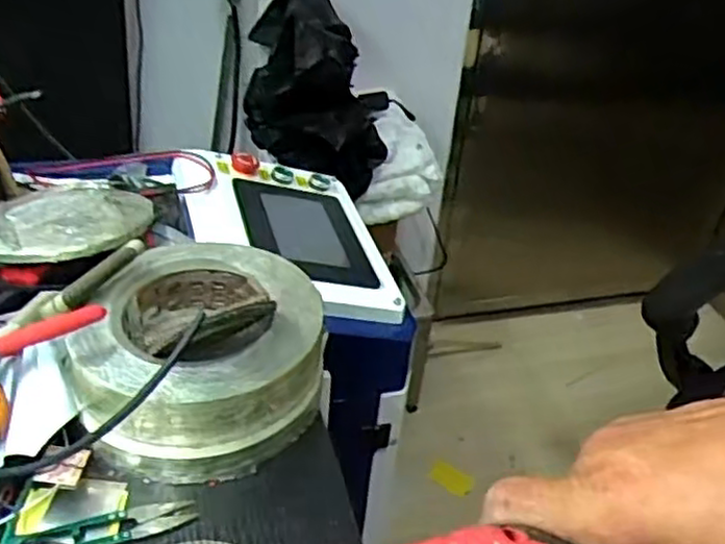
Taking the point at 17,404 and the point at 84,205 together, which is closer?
the point at 17,404

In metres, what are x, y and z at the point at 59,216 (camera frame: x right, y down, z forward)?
(-0.299, -0.055, 0.743)

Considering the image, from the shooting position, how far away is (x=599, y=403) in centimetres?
172.5

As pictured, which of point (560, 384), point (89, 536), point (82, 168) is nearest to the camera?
point (89, 536)

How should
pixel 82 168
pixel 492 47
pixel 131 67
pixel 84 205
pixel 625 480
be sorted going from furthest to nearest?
pixel 492 47 > pixel 131 67 > pixel 82 168 > pixel 84 205 > pixel 625 480

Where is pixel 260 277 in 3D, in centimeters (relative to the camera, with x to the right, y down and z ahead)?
(-8.4, 0.5, 62.0)

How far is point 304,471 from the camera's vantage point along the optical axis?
0.562 meters

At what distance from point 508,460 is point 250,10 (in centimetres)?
110.6

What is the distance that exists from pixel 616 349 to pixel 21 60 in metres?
1.445

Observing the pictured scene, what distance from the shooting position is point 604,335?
188.1cm

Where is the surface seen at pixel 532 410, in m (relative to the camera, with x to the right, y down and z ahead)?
(0.382, 0.310, 1.687)

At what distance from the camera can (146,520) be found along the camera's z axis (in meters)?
0.507

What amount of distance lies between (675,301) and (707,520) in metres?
0.896

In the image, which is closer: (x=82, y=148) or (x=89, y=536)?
(x=89, y=536)

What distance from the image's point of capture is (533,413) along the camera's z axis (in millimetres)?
1677

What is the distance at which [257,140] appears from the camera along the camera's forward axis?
1289 millimetres

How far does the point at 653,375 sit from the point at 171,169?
1283mm

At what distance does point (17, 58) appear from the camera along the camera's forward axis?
137.7 cm

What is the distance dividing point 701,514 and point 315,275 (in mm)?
599

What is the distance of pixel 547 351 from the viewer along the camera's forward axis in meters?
1.825

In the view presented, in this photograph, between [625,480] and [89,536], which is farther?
[89,536]

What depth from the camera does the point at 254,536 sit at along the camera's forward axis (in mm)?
504

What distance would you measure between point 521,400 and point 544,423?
7.4 centimetres
